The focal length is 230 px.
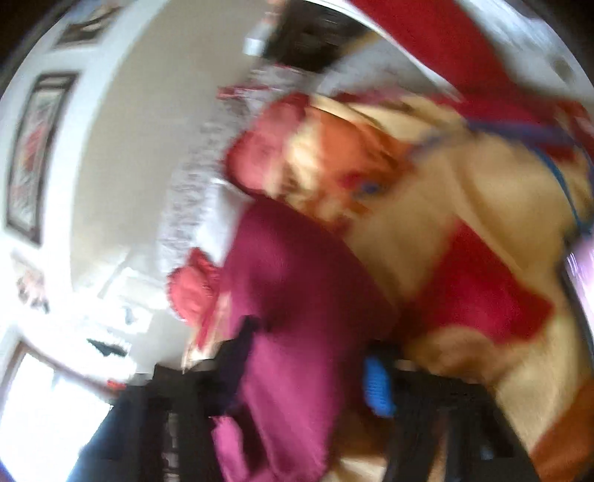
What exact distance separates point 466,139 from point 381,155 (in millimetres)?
147

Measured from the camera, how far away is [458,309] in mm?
106

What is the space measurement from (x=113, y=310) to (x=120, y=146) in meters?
1.182

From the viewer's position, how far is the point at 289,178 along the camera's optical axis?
422 millimetres

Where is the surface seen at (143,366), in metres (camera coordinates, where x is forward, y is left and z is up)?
(1.611, 1.434, -0.964)

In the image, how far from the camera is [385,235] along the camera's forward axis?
152 millimetres

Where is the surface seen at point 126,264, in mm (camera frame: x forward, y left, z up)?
(1152, 1086, -13)

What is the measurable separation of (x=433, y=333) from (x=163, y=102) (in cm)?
130.2

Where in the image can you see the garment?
[293, 307]

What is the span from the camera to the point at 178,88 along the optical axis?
764 millimetres

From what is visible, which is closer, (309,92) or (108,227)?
(309,92)

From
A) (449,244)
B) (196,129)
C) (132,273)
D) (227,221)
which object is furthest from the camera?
(132,273)

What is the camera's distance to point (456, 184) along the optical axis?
10.7 centimetres

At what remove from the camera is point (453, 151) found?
0.394 feet

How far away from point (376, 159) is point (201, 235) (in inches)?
30.43

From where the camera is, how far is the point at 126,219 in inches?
39.53

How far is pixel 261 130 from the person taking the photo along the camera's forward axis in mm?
698

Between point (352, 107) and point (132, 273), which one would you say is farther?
point (132, 273)

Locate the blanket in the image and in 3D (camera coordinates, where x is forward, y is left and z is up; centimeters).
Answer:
(464, 222), at (10.4, -9.3, 2.3)
